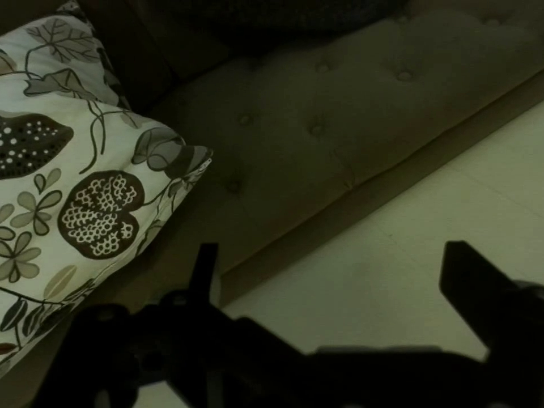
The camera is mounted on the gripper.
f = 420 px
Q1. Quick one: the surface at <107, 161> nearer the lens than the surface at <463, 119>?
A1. Yes.

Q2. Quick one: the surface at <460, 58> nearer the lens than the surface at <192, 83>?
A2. Yes.

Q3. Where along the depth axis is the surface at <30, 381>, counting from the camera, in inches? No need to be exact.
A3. 24 inches.

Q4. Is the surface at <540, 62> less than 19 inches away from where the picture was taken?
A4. No.

